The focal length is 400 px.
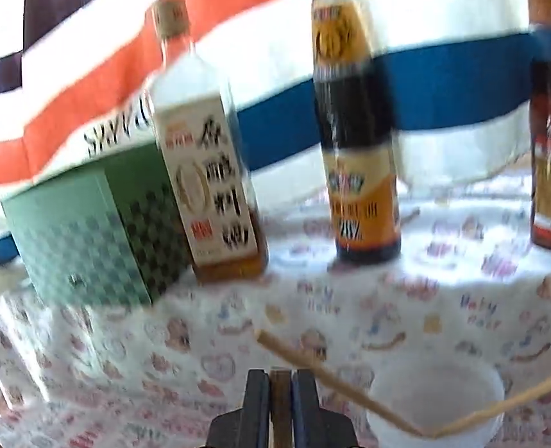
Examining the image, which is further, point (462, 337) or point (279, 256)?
point (279, 256)

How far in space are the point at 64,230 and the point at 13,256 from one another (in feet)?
0.710

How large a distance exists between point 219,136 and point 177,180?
0.052m

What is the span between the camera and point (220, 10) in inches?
12.35

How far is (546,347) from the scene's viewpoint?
0.264 m

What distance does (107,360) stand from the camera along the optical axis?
16.52 inches

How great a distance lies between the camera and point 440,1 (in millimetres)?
228

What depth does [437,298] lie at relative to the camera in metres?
0.284

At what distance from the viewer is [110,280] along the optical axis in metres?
0.347

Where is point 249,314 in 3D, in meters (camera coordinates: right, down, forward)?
(-0.023, 0.079, 0.340)

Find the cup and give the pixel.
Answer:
[427,425]

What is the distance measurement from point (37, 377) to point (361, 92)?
1.868 ft

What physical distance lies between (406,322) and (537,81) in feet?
0.768

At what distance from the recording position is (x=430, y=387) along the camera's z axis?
0.261m

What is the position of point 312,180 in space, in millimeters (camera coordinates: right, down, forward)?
(36, -42, 381)

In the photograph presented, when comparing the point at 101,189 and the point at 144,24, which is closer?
the point at 101,189

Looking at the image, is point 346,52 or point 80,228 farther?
point 80,228

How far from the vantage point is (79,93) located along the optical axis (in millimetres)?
396
